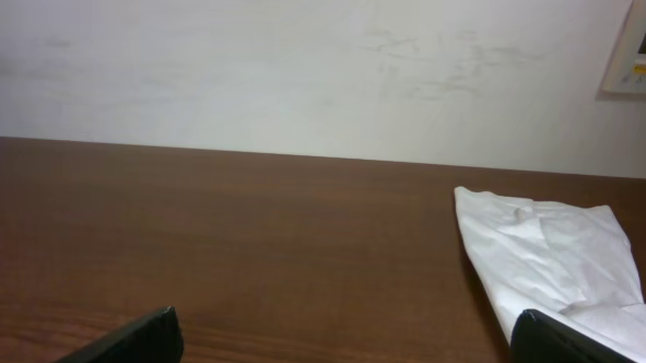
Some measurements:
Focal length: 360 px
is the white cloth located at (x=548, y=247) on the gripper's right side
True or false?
True
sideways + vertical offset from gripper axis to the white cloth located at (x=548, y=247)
It's 23.4 cm right and 15.6 cm down.
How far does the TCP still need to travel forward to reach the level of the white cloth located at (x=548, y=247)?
28.1 cm more.
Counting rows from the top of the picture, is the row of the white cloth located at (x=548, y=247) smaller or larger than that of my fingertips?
The row number is smaller for the white cloth located at (x=548, y=247).
